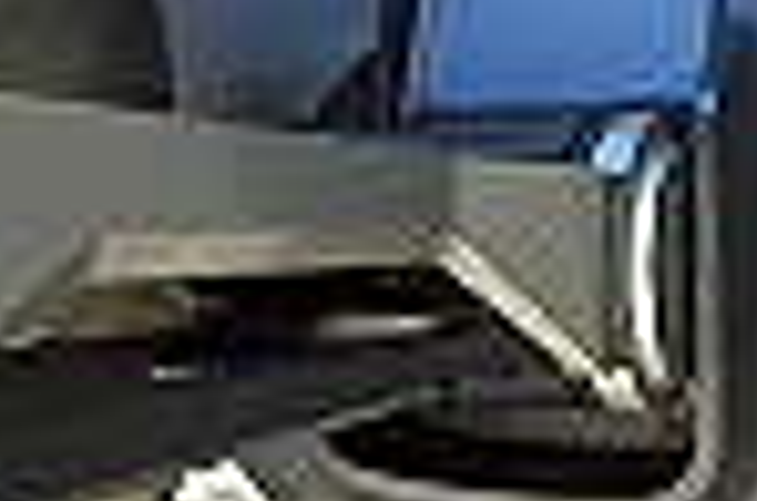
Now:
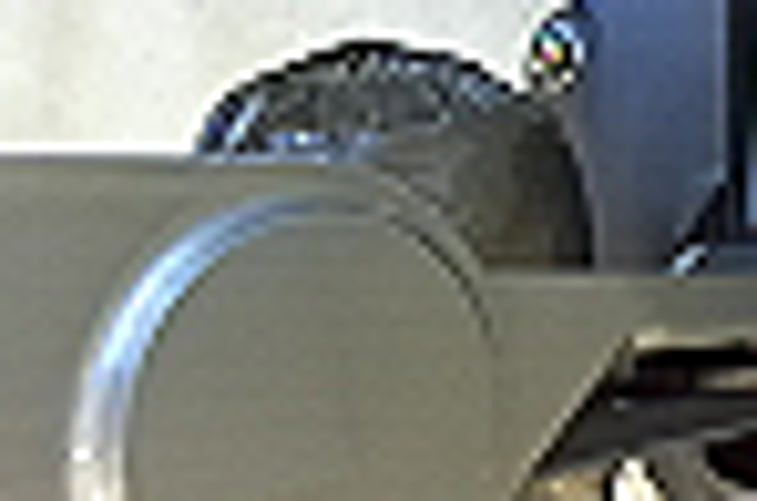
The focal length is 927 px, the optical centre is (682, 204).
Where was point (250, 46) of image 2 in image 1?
out of view
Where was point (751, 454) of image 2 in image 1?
[389, 433]
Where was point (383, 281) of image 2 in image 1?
out of view
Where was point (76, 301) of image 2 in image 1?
out of view
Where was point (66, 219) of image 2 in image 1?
out of view
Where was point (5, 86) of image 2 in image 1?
out of view
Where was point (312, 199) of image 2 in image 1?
out of view
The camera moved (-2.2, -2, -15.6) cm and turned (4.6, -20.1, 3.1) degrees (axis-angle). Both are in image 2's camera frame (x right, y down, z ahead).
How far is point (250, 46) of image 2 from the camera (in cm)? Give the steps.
Same point in image 1: out of view, so can't triangulate
Depth: about 158.8 cm
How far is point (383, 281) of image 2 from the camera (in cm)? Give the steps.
Same point in image 1: out of view, so can't triangulate
Depth: about 23.7 cm
